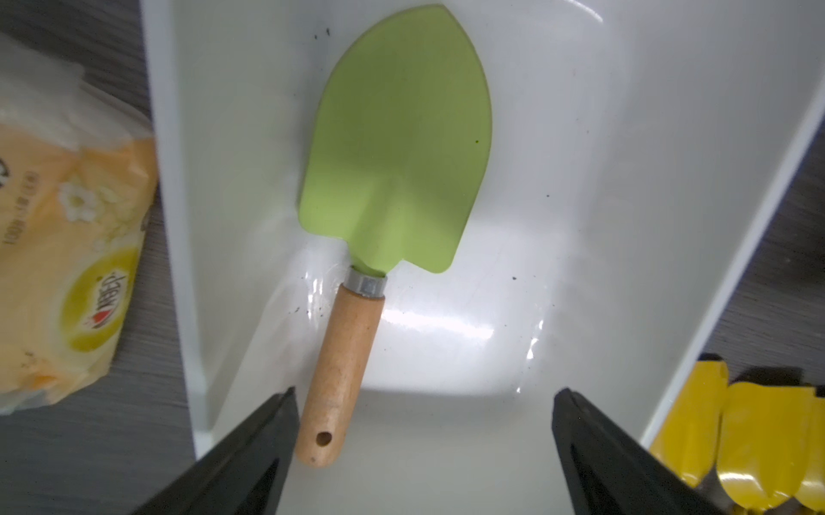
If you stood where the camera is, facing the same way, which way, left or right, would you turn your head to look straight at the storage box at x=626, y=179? right
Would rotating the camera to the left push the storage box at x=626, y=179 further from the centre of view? yes
